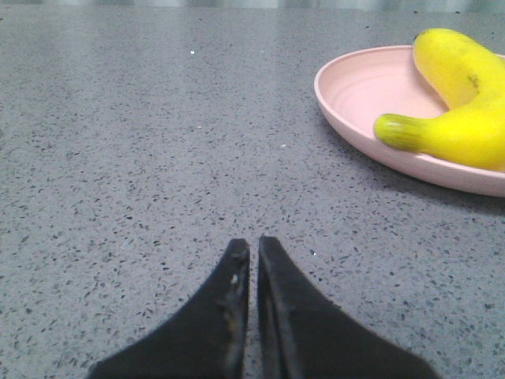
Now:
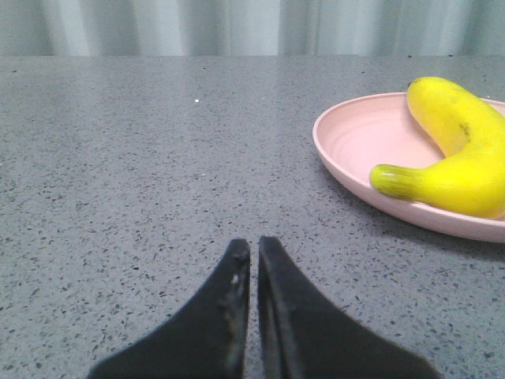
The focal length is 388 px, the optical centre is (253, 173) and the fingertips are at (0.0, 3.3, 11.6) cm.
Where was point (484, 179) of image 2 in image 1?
[493, 130]
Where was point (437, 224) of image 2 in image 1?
[441, 177]
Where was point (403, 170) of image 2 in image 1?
[409, 120]
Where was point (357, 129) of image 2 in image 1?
[360, 83]
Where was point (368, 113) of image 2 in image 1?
[372, 67]
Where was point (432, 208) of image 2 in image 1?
[436, 160]
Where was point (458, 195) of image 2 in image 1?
[465, 146]
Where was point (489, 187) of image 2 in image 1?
[498, 138]
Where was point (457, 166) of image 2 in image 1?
[465, 116]
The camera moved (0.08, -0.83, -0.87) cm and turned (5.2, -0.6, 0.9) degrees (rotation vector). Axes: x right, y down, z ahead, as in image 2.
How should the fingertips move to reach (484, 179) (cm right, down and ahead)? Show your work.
Match in image 1: (493, 130)
Lens distortion: small, but the shift is too small to rely on once the turn is undone
Depth by eye ~ 20.1 cm
Right of the camera ~ 11.8 cm
Down from the camera ~ 0.3 cm
Offset = (right, down, depth) - fingertips = (11.8, 0.3, 20.1) - (0.0, 3.3, 11.6) = (11.8, -3.0, 8.5) cm
Would the fingertips close on that exact spot? no
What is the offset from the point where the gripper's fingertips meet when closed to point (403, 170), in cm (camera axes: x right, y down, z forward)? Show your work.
Match in image 1: (409, 120)
Lens distortion: small
Without the rotation = (409, 120) rotated by (-5.2, 0.6, -0.9) degrees = (412, 153)
Parallax in y = 153 - 170 = -17 px
Pixels from centre = 153 - 173 = -20 px
Depth = (focal length * move down - pixels from centre * move ahead) / parallax = (388 * (-0.83) - (-20) * (-0.87)) / (-17) = (-322.04 - 17.4) / (-17) = -339.44 / (-17) = 20.0 cm
Right of the camera = (x - centre x) * depth / focal length = (403 - 253) * 20.0 / 388 = 7.7 cm
Down from the camera = (y - centre y) * depth / focal length = (170 - 173) * 20.0 / 388 = -0.2 cm
Offset = (right, down, depth) - fingertips = (7.7, -0.2, 20.0) - (0.0, 3.3, 11.6) = (7.7, -3.5, 8.4) cm
Would the fingertips close on that exact spot? no
